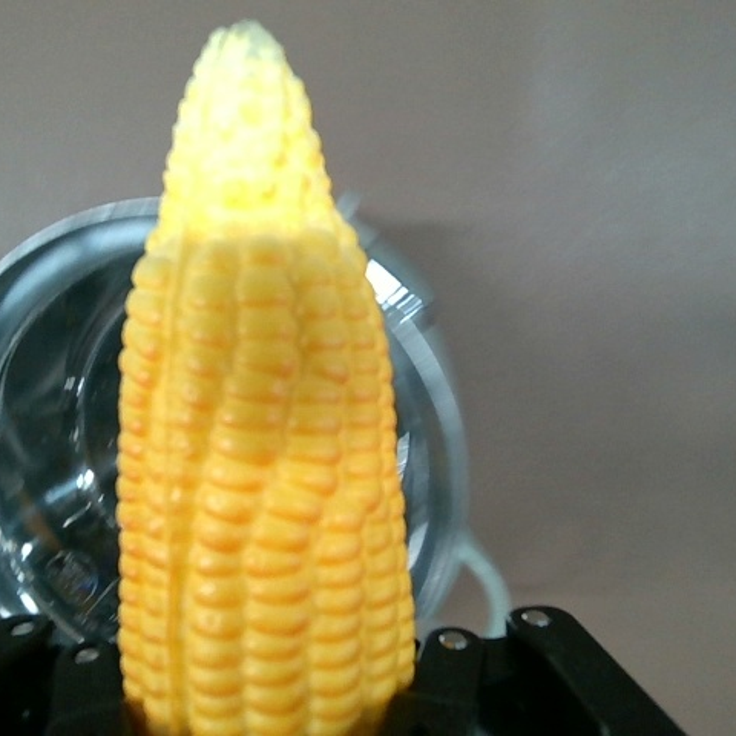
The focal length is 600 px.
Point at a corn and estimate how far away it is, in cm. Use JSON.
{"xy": [266, 617], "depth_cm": 8.2}
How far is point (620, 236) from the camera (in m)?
0.335
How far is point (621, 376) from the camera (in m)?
0.347
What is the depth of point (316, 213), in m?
0.089
